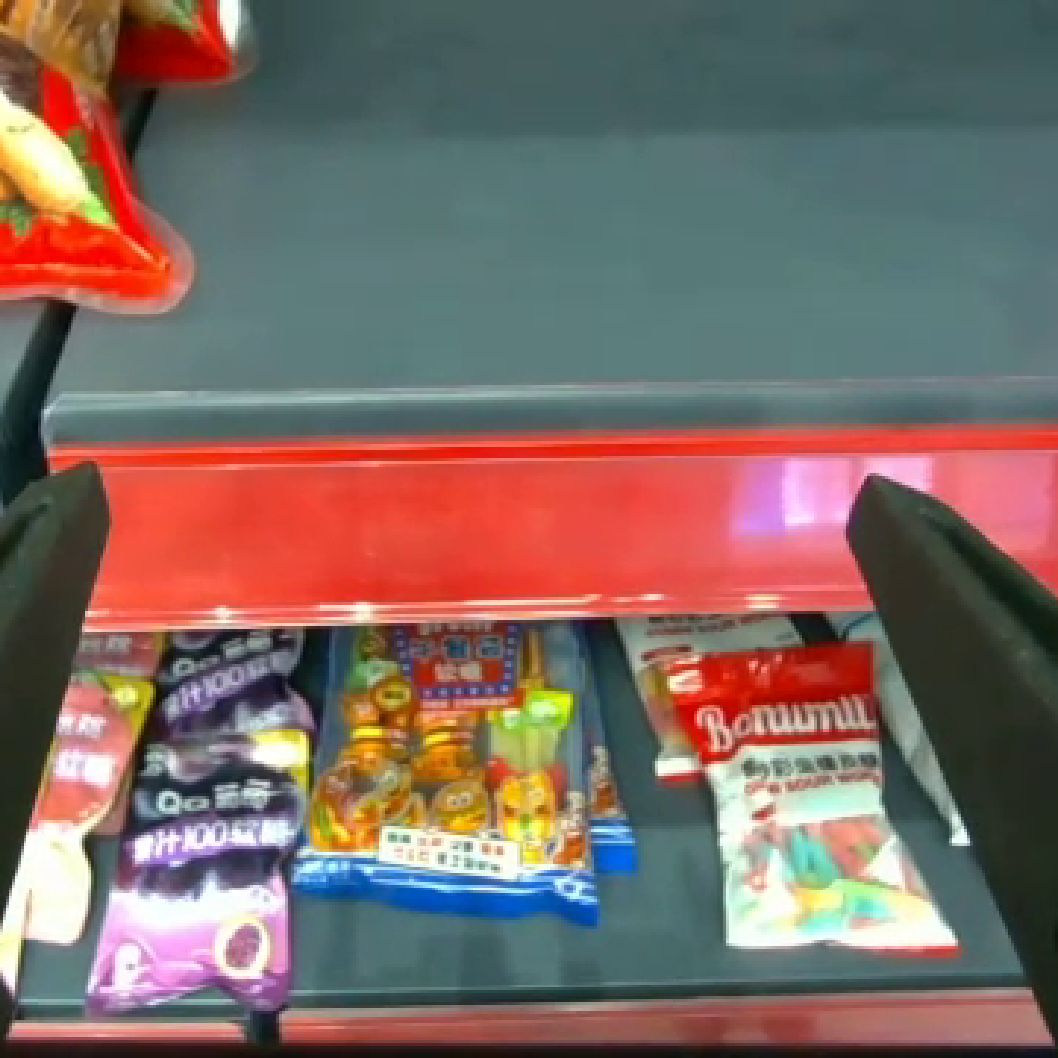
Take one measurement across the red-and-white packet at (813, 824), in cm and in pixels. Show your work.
Real size ≈ 14.4 cm
Endpoints: (773, 649), (841, 944)
Size in pixels = √((841 - 773)² + (944 - 649)²) = 303 px
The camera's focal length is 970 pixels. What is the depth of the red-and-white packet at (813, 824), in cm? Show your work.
Depth = focal length · real size / size in pixels = 970 · 14.4 / 303 = 46.1 cm
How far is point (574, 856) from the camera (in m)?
0.442
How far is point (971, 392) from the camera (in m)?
0.176
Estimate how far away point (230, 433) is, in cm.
17.9
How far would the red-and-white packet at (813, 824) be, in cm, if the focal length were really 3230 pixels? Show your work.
Depth = focal length · real size / size in pixels = 3230 · 14.4 / 303 = 153.5 cm
